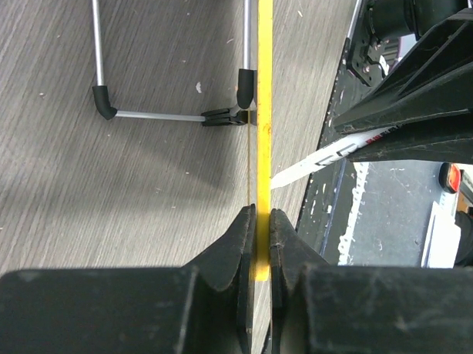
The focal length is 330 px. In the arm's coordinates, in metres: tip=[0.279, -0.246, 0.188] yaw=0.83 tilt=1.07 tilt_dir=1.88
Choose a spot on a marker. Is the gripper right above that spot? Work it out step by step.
Marker: pixel (328, 154)
Spot straight below the gripper: (124, 194)
Gap right in the picture ≈ 0.049 m
Gap up in the picture ≈ 0.029 m
Picture right, in the arm's axes = (cos(yaw), sin(yaw)) = (cos(0.83), sin(0.83)) = (0.675, 0.738)
Picture up, in the arm's axes = (-sin(yaw), cos(yaw)) = (-0.738, 0.675)
Move = gap right × picture right + gap up × picture up = 0.049 × (0.675, 0.738) + 0.029 × (-0.738, 0.675) = (0.012, 0.056) m
Target = tip + move = (0.279, -0.246) + (0.012, 0.056) = (0.291, -0.190) m
Distance to move = √(0.012² + 0.056²) = 0.057 m
Lined up (within 0.02 m)? 0.057 ≥ 0.02, so no
